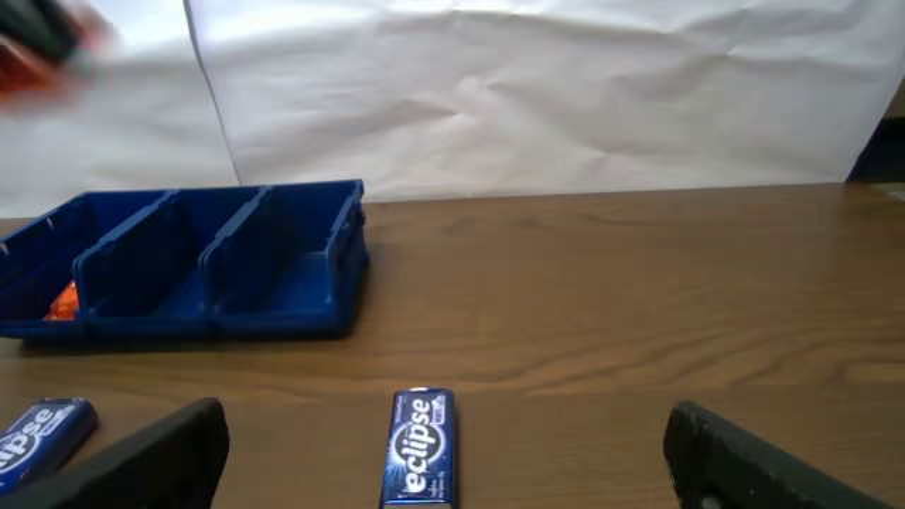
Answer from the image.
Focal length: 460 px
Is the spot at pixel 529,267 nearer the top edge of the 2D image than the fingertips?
Yes.

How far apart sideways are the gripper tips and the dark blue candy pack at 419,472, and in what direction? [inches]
Left by 0.7 in.

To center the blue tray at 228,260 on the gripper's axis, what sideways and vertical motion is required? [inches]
Left by 7.1 in, down by 4.0 in.

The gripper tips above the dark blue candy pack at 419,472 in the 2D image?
Yes.

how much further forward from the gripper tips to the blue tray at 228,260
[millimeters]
247 mm.

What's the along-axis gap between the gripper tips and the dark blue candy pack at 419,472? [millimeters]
87 mm.

